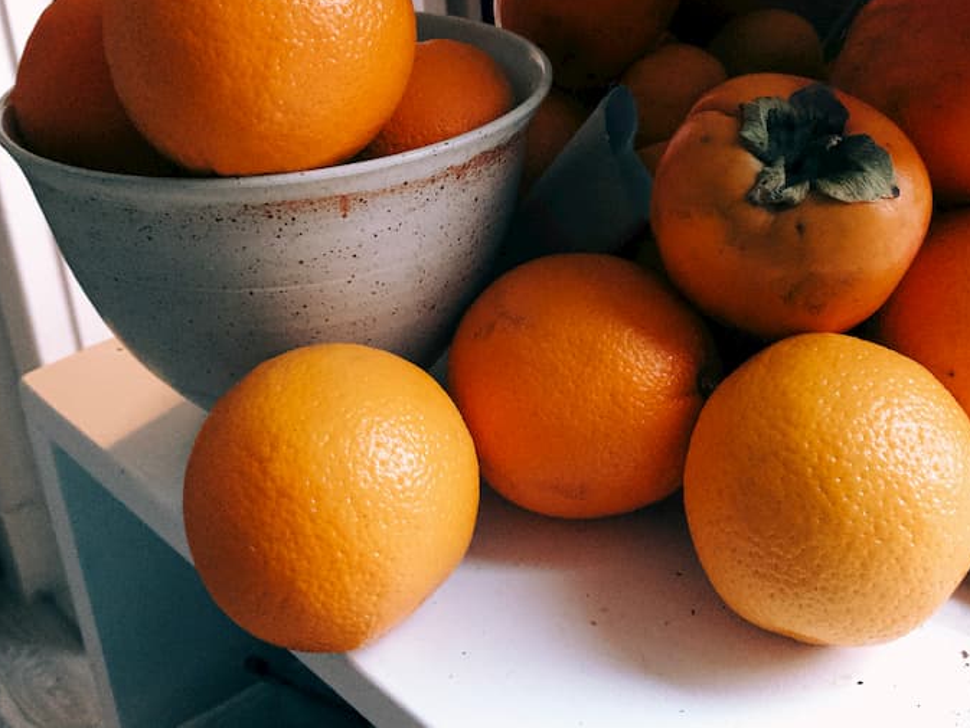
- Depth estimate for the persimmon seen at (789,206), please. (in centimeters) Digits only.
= 37.4
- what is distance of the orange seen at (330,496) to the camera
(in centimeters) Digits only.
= 35.6
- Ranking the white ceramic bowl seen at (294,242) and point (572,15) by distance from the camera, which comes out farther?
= point (572,15)
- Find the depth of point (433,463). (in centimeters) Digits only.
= 37.4
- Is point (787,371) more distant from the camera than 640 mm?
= no
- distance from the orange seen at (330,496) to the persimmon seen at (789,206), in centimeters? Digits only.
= 14.1
